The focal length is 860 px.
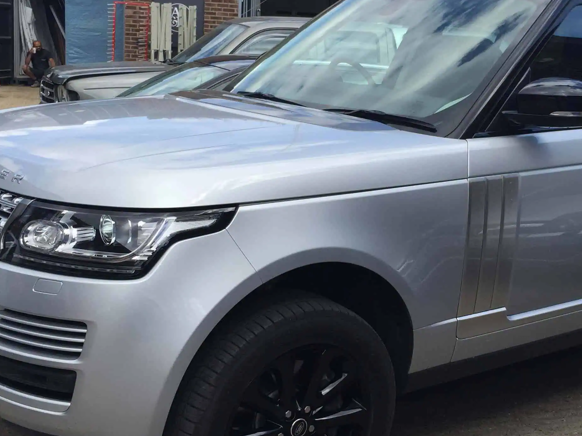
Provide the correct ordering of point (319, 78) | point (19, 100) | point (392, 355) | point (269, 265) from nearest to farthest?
point (269, 265)
point (392, 355)
point (319, 78)
point (19, 100)

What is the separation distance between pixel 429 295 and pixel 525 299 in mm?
499

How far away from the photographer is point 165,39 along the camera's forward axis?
1489 centimetres

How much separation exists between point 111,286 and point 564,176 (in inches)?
67.8

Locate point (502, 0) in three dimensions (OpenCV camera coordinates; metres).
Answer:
(0.85, -0.87, 3.35)

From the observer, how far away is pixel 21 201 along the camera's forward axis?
2.47m

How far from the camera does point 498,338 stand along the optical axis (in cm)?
316

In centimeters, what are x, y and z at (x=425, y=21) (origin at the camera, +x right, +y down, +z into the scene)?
(55, -81, 345)

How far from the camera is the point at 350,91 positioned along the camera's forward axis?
132 inches

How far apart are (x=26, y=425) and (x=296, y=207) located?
3.19 ft

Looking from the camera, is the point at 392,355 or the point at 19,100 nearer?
the point at 392,355

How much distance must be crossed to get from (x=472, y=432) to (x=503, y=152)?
1266 mm

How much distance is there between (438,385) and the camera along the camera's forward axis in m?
3.67

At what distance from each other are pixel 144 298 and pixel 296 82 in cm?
154

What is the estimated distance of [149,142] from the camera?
2670 millimetres

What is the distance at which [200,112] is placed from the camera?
3.23m

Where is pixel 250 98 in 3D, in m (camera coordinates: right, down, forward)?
(-0.17, -0.50, 3.59)

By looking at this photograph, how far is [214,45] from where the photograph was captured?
9.23 m

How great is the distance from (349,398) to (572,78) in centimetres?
153

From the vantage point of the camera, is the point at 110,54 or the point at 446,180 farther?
the point at 110,54

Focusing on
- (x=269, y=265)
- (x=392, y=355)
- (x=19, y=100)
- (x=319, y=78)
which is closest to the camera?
(x=269, y=265)

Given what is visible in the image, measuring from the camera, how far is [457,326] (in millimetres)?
3000
